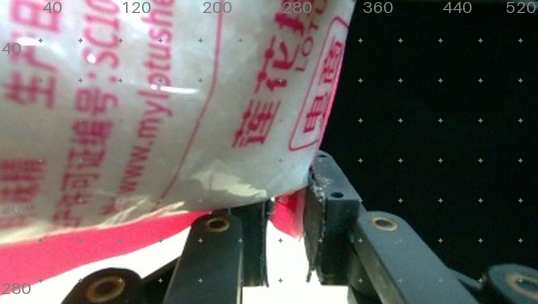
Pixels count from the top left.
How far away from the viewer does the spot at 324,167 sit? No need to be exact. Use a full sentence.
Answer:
The spot at 324,167 lies at roughly 9 centimetres from the camera.
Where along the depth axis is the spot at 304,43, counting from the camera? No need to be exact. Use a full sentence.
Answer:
The estimated depth of the spot at 304,43 from the camera is 6 centimetres.
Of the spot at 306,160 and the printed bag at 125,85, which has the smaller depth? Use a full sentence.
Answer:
Between the spot at 306,160 and the printed bag at 125,85, the one more in the foreground is the printed bag at 125,85.
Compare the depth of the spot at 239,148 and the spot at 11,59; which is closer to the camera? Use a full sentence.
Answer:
When the spot at 239,148 and the spot at 11,59 are compared by distance to the camera, the closer is the spot at 11,59.
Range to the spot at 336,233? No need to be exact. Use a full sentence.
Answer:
The depth at the spot at 336,233 is 8 centimetres.
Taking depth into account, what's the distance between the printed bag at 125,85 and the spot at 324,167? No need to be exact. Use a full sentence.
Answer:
The distance from the printed bag at 125,85 to the spot at 324,167 is 6 centimetres.
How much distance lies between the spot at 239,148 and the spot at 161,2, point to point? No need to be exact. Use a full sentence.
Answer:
As the crow flies, the spot at 239,148 to the spot at 161,2 is 3 centimetres.
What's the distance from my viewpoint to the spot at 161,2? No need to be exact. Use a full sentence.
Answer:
The estimated depth of the spot at 161,2 from the camera is 4 centimetres.
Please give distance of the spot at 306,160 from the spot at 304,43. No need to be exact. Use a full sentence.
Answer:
The estimated distance from the spot at 304,43 to the spot at 306,160 is 3 centimetres.
